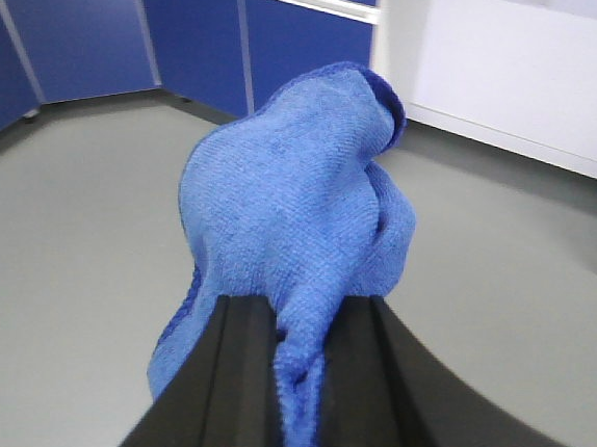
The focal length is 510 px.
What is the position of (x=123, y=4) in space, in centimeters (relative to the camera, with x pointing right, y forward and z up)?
(-54.4, 157.7, 68.2)

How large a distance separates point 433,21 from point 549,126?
1.497 feet

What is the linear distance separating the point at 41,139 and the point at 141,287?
0.80 meters

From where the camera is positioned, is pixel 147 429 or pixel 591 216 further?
pixel 591 216

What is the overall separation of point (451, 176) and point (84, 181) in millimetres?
1145

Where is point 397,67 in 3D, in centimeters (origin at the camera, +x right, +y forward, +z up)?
(27.7, 142.1, 43.8)

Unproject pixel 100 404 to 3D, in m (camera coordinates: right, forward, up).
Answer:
(-0.418, 1.118, -0.382)

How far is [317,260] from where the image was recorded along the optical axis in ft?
0.41

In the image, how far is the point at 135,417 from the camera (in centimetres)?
110.9

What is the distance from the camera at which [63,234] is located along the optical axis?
1.46 meters

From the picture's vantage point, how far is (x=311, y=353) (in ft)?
0.34

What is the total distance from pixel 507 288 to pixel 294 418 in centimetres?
131.5

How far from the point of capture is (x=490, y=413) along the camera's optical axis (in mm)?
71

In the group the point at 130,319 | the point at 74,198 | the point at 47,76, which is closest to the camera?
the point at 130,319

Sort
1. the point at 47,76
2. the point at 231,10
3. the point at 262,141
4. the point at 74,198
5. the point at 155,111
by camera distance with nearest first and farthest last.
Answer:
the point at 262,141, the point at 231,10, the point at 74,198, the point at 47,76, the point at 155,111

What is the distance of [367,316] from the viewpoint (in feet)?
0.37

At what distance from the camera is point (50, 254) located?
141.3 centimetres

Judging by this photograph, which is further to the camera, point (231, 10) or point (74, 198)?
point (74, 198)

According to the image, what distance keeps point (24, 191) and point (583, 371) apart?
1582 mm

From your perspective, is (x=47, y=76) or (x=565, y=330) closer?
(x=565, y=330)

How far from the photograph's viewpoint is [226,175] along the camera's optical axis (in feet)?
0.46

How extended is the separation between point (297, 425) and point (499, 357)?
119.4 centimetres

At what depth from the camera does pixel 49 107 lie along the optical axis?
6.246ft
